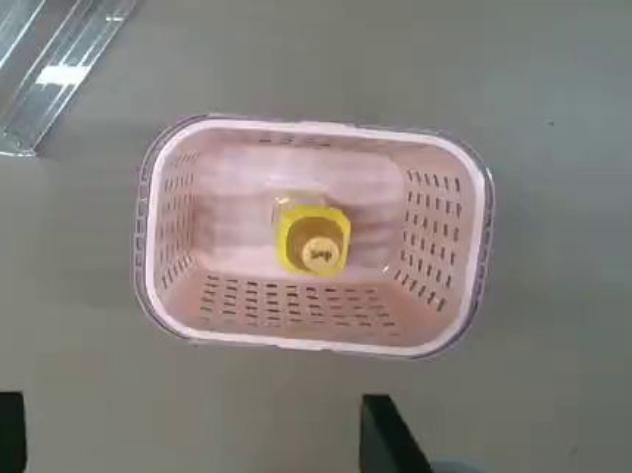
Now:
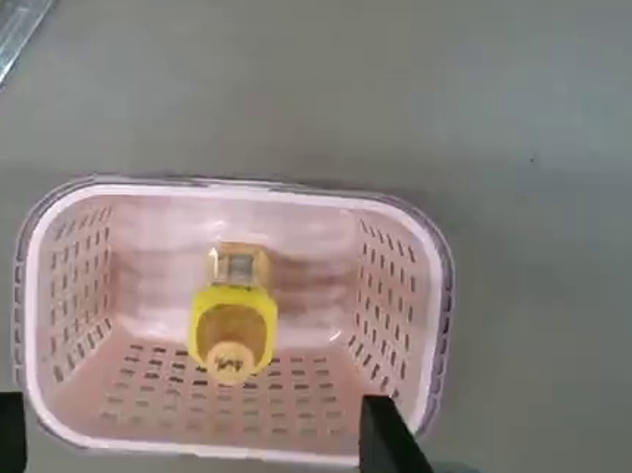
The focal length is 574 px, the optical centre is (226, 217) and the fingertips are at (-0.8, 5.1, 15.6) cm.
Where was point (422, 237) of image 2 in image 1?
[467, 163]
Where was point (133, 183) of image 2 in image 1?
[239, 118]
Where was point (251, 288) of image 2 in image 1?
[327, 207]
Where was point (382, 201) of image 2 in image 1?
[434, 135]
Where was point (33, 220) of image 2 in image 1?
[156, 148]
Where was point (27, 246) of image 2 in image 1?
[151, 168]
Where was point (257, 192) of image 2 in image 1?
[337, 128]
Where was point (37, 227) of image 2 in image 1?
[160, 153]
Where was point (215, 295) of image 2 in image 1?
[300, 211]
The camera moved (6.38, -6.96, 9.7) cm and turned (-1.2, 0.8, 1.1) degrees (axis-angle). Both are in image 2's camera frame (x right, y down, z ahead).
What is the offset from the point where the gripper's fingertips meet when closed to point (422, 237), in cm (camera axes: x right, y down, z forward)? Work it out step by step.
In image 1: (467, 163)
Lens distortion: small
Without the rotation = (467, 163) rotated by (1.2, -0.8, -1.1) degrees = (457, 147)
Shift in y = 147 − 237 = -90 px
Pixels from centre = 147 − 217 = -70 px
Depth = (focal length × move down − pixels from centre × move ahead) ÷ shift = (574 × (-6.96) − (-70) × 9.7) ÷ (-90) = (-3995.04 − (-679)) ÷ (-90) = -3316.04 ÷ (-90) = 36.8 cm
Right of the camera = (x − centre x) × depth ÷ focal length = (422 − 226) × 36.8 ÷ 574 = 12.6 cm
Down from the camera = (y − centre y) × depth ÷ focal length = (237 − 217) × 36.8 ÷ 574 = 1.3 cm
From the fingertips = (right, down, depth) − fingertips = (12.6, 1.3, 36.8) − (-0.8, 5.1, 15.6) = (13.4, -3.8, 21.2) cm
Between the fingers? no
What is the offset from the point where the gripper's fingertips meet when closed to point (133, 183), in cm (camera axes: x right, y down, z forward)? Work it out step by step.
In image 1: (239, 118)
Lens distortion: small
Without the rotation = (239, 118) rotated by (1.2, -0.8, -1.1) degrees = (229, 105)
Shift in x = 229 − 133 = 96 px
Pixels from centre = 229 − 226 = 3 px
Depth = (focal length × move right − pixels from centre × move ahead) ÷ shift = (574 × 6.38 − 3 × 9.7) ÷ 96 = (3662.12 − 29.1) ÷ 96 = 3633.02 ÷ 96 = 37.8 cm
Right of the camera = (x − centre x) × depth ÷ focal length = (133 − 226) × 37.8 ÷ 574 = -6.1 cm
Down from the camera = (y − centre y) × depth ÷ focal length = (183 − 217) × 37.8 ÷ 574 = -2.2 cm
From the fingertips = (right, down, depth) − fingertips = (-6.1, -2.2, 37.8) − (-0.8, 5.1, 15.6) = (-5.3, -7.3, 22.2) cm
Between the fingers? no
